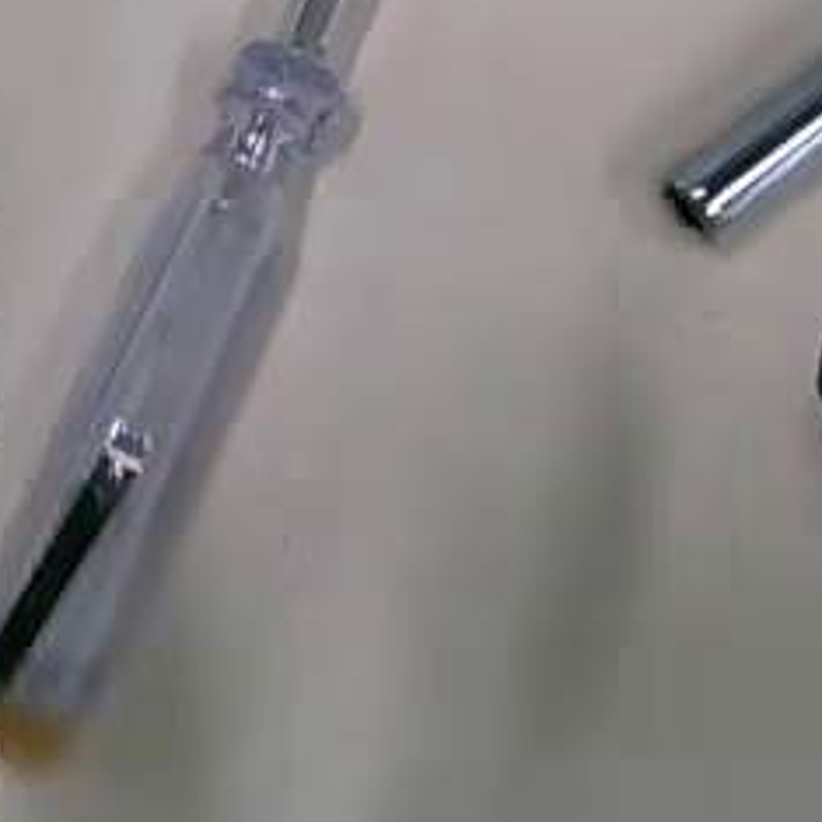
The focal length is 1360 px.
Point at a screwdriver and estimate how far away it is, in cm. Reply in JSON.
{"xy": [22, 666], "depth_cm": 12.1}
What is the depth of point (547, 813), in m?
0.11
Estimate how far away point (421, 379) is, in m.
0.12
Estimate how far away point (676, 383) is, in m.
0.12
